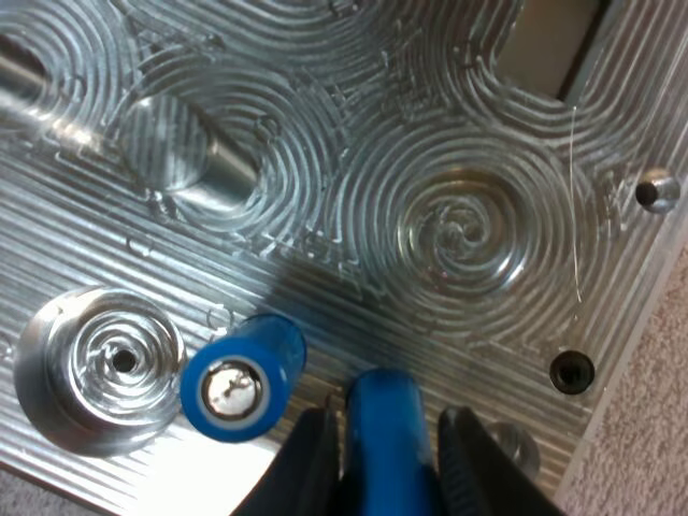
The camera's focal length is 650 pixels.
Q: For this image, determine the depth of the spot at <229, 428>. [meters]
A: 0.112 m.
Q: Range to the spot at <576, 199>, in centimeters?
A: 15.5 cm.
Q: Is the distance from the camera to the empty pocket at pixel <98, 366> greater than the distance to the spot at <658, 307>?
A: No.
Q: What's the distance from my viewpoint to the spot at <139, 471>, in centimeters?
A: 15.7 cm.
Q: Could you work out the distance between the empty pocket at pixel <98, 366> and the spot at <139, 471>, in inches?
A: 1.1 in.
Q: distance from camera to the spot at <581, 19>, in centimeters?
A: 15.3 cm.
